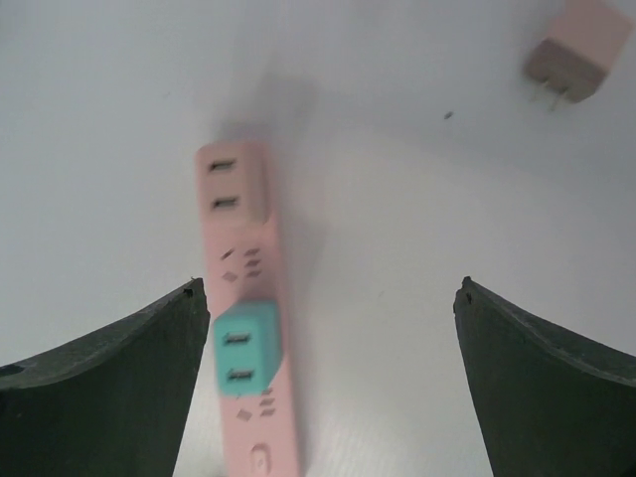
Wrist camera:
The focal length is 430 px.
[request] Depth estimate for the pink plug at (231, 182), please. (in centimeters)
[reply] 21.0 cm
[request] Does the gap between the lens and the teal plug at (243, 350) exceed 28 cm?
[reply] No
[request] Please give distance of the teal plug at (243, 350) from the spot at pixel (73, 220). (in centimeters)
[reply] 16.8 cm
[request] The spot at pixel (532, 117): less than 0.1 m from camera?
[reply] No
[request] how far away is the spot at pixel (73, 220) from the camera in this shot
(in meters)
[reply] 0.295 m
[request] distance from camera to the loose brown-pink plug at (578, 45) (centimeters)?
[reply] 23.1 cm
